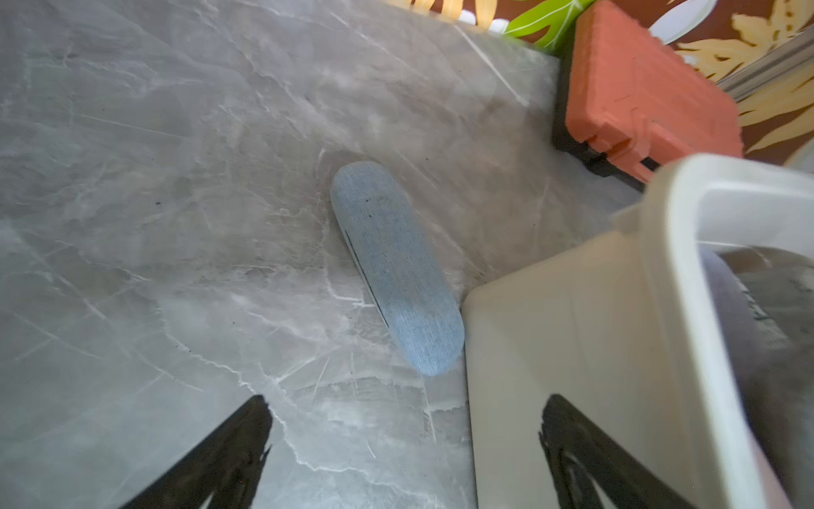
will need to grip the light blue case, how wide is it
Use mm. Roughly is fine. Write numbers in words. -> fifty-seven millimetres
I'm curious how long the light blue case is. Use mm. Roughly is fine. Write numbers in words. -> one hundred sixty-one millimetres
